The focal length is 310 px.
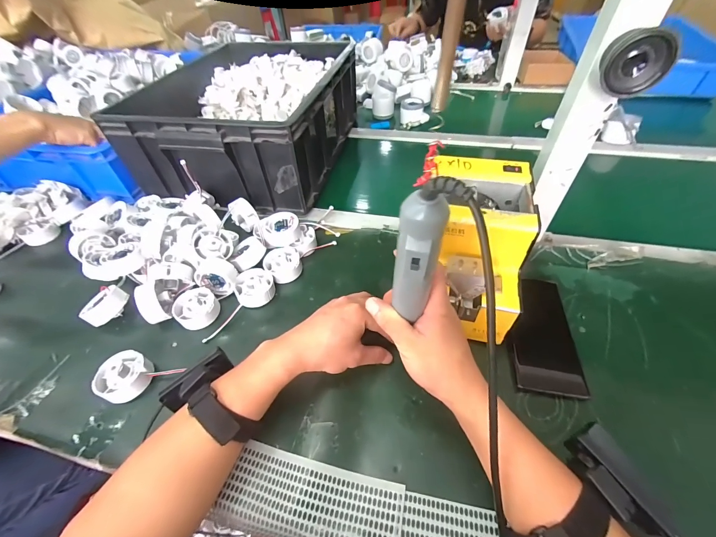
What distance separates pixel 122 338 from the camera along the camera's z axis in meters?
0.428

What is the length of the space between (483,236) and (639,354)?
0.347 meters

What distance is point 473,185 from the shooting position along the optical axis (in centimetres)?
38.5

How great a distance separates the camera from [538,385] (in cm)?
34.8

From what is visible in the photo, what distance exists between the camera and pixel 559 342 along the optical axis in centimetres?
39.9

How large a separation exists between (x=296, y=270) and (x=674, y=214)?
4.332 feet

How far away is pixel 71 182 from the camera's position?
63.1 cm

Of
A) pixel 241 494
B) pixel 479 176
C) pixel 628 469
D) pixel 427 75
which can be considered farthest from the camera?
pixel 427 75

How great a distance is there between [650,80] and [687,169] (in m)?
1.069

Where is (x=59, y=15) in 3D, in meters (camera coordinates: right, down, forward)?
(-0.869, -0.738, 0.908)

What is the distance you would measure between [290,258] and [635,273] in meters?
0.504

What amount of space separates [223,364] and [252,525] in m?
0.150

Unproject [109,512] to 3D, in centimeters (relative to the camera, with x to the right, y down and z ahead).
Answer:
(-19.8, 19.4, 24.8)

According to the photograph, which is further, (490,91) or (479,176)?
(490,91)

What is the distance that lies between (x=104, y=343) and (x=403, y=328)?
0.410 metres

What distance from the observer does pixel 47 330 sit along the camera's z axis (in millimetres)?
447

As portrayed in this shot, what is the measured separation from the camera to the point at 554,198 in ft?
1.380

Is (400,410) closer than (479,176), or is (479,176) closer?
(400,410)

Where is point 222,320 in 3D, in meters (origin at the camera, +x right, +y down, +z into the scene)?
(-0.186, 0.072, 0.429)

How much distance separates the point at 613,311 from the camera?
0.410m

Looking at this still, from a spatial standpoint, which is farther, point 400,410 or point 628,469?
point 400,410

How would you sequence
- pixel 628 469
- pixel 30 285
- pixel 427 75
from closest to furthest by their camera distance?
pixel 628 469
pixel 30 285
pixel 427 75

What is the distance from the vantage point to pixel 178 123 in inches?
18.89
